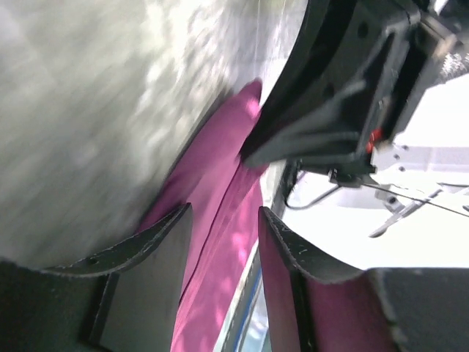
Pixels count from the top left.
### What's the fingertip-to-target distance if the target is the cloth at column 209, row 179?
The gap is 2.1 centimetres.

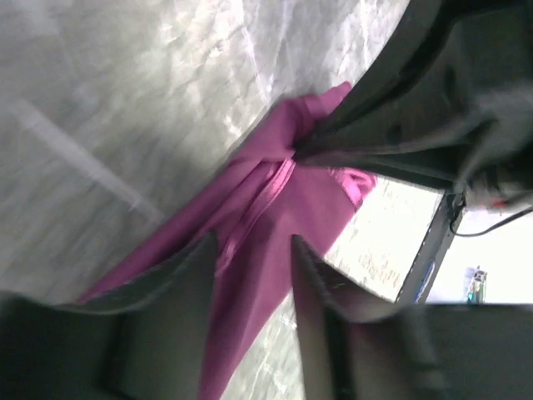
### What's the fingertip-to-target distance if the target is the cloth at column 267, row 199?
The gap is 3.0 centimetres.

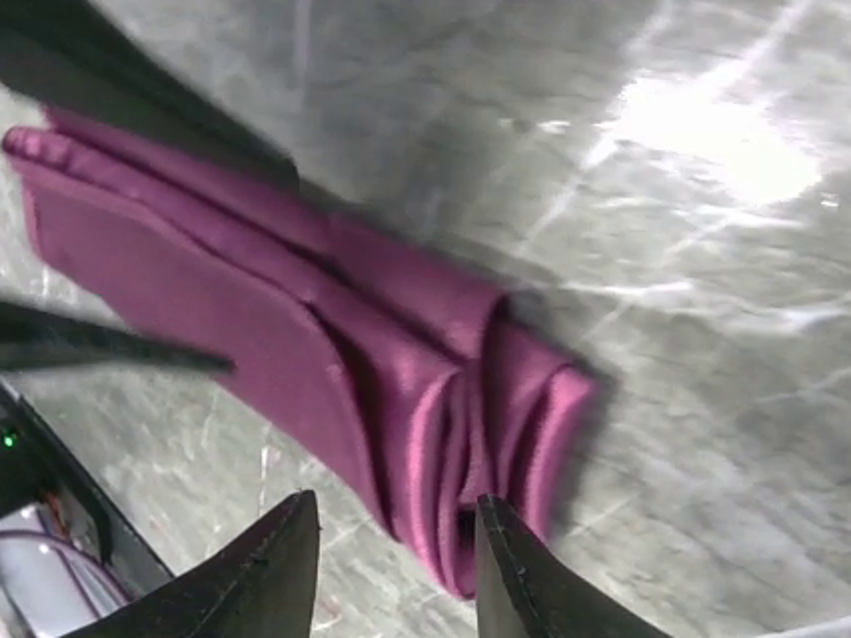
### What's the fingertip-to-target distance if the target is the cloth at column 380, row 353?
The gap is 5.4 centimetres.

